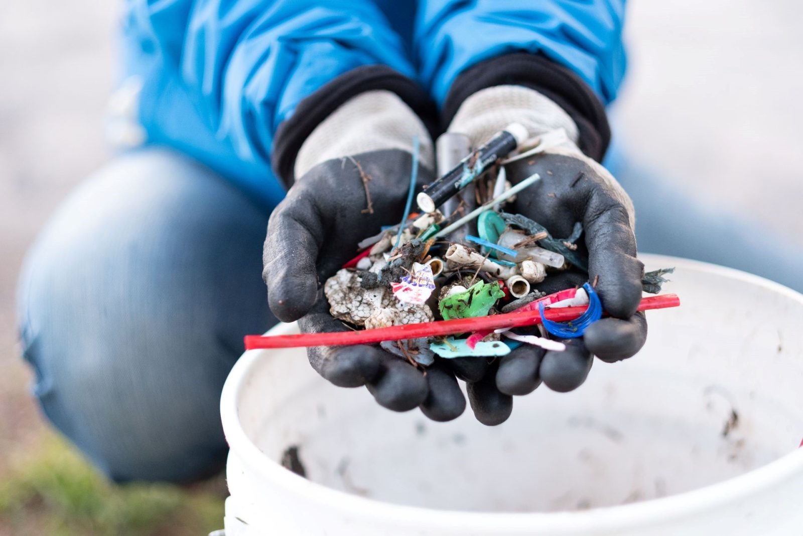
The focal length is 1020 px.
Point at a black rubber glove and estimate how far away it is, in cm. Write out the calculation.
Position in the image: (555, 210)
Edges: (526, 53), (580, 381)
Size in the image = √((580 - 526)² + (381 - 53)²) = 332 px
Real size ≈ 15.8 cm
Distance from the camera = focal length · real size / size in the image = 1020 · 15.8 / 332 = 48.5 cm
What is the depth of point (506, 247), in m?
0.486
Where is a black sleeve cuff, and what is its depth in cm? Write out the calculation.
Position in the image: (543, 84)
Edges: (465, 70), (607, 118)
Size in the image = √((607 - 465)² + (118 - 70)²) = 150 px
Real size ≈ 8.6 cm
Distance from the camera = focal length · real size / size in the image = 1020 · 8.6 / 150 = 58.5 cm
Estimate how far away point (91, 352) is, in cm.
63.8
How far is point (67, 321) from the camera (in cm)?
64.6
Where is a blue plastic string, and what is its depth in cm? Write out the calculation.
Position in the image: (411, 190)
Edges: (397, 246), (417, 136)
Size in the image = √((417 - 397)² + (246 - 136)²) = 112 px
Real size ≈ 5.7 cm
Distance from the camera = focal length · real size / size in the image = 1020 · 5.7 / 112 = 51.9 cm
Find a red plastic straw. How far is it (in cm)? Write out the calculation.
Position in the image: (437, 326)
Edges: (248, 345), (678, 301)
Size in the image = √((678 - 248)² + (345 - 301)²) = 432 px
Real size ≈ 18.0 cm
Distance from the camera = focal length · real size / size in the image = 1020 · 18.0 / 432 = 42.5 cm
